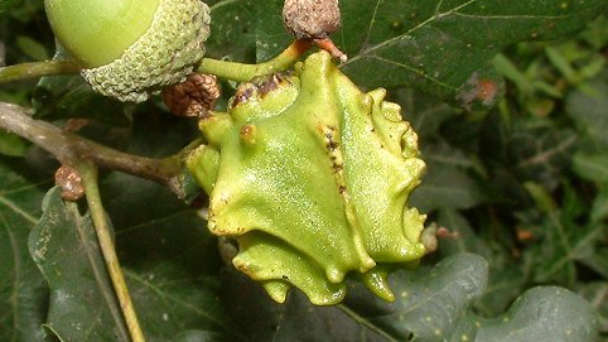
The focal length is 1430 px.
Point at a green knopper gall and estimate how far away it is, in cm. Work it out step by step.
Location: (312, 182)
Edges: (244, 83), (392, 298)
Size in the image = √((392 − 244)² + (298 − 83)²) = 261 px
Physical size ≈ 2.7 cm
Depth = focal length × physical size / size in the image = 1430 × 2.7 / 261 = 14.8 cm
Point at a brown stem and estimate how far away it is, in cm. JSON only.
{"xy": [73, 143], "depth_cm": 17.6}
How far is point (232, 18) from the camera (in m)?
0.190
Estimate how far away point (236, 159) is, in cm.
14.9
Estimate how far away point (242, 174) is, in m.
0.148
